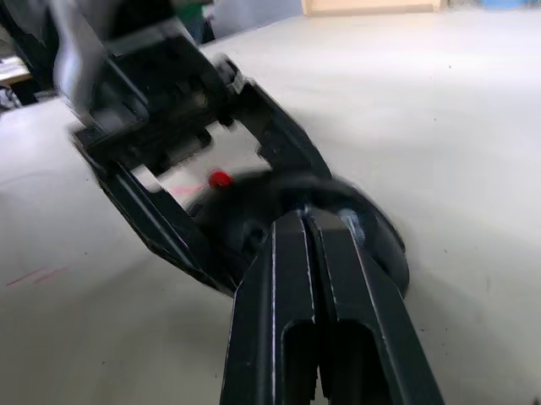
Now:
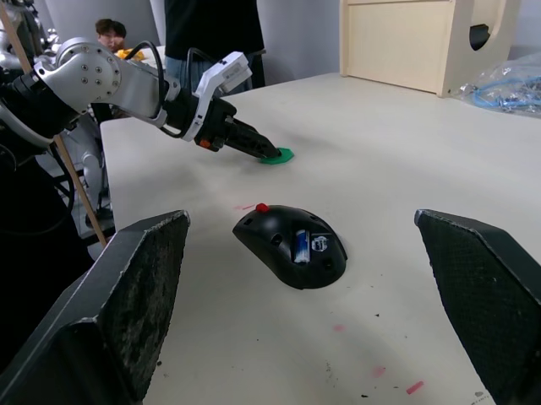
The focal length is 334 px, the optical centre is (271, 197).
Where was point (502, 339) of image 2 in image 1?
on the gripper
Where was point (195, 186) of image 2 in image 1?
hidden
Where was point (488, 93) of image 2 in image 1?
out of view
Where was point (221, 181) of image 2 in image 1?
hidden
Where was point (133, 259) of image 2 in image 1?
on the gripper
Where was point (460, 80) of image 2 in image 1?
out of view
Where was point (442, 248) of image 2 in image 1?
on the gripper
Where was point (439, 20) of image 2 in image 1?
out of view
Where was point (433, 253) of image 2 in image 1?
on the gripper
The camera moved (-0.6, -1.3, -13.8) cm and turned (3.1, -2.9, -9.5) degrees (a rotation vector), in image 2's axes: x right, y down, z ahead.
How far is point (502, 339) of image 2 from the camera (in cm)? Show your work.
Same point in image 1: it moves with the camera, so can't triangulate
Depth ≈ 6.6 cm
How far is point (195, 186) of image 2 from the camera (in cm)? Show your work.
Same point in image 1: hidden, so can't triangulate
Depth ≈ 40.4 cm
